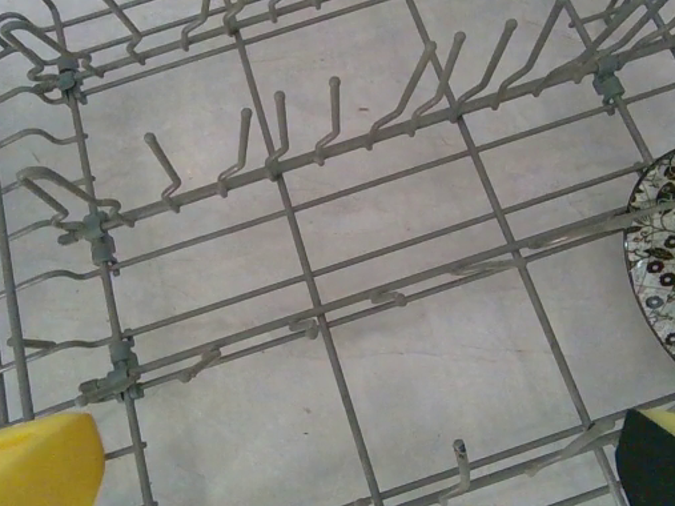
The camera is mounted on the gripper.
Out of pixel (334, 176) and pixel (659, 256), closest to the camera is pixel (659, 256).
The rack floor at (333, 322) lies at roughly 30.1 centimetres from the camera.
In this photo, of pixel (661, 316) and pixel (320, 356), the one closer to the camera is pixel (661, 316).
